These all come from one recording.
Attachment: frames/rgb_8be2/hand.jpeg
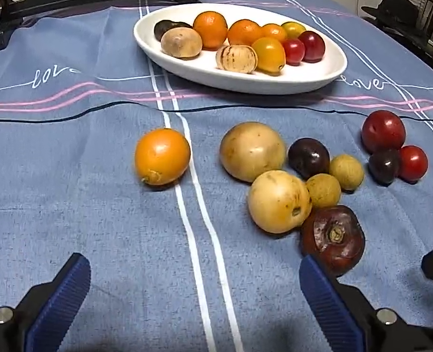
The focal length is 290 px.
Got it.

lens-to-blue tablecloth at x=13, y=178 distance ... 17.5cm.
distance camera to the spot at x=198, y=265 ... 15.5cm.
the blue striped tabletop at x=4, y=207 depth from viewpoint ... 15.9cm.
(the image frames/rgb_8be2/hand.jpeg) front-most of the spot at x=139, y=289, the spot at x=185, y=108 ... The spot at x=139, y=289.
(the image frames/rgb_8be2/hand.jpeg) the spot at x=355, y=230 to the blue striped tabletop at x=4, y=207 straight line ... 22.5cm.
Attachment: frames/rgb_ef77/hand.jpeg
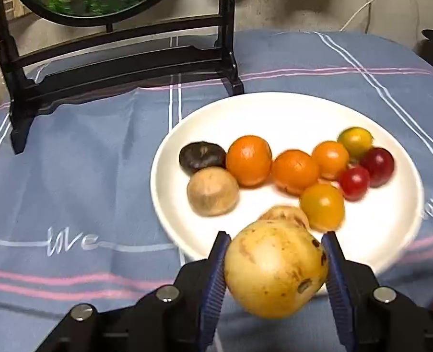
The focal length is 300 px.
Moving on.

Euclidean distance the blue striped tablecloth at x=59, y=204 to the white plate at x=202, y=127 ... 17.9cm.
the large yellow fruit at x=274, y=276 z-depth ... 9.0cm.
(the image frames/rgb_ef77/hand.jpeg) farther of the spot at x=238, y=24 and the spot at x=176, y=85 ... The spot at x=238, y=24.
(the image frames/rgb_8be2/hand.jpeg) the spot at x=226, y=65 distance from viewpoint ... 26.7cm.
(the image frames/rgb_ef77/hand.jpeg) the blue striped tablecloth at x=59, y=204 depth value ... 27.8cm.
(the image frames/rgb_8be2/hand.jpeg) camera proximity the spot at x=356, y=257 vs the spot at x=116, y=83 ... The spot at x=356, y=257.
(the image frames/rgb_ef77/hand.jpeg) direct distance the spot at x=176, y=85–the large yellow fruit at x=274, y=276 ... 40.6cm.
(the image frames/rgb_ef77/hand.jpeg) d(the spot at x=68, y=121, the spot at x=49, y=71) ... 22.2cm.
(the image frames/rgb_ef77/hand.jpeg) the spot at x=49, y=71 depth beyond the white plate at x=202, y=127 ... 18.5cm.
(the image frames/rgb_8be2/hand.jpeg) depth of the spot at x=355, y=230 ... 15.8cm.
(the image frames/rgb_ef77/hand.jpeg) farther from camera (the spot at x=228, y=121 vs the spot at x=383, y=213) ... The spot at x=228, y=121.
